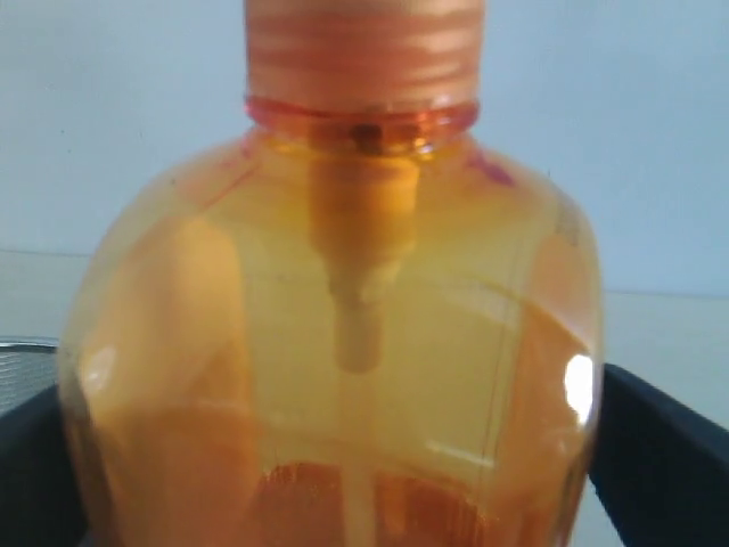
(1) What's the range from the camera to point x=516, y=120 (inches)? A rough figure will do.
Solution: 16 in.
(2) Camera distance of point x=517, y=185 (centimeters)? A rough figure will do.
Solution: 43 cm.
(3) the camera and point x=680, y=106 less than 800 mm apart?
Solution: Yep.
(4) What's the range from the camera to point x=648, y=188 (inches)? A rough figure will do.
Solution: 17 in.
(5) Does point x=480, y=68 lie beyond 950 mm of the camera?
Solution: Nope.
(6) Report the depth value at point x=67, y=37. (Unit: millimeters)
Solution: 394 mm.
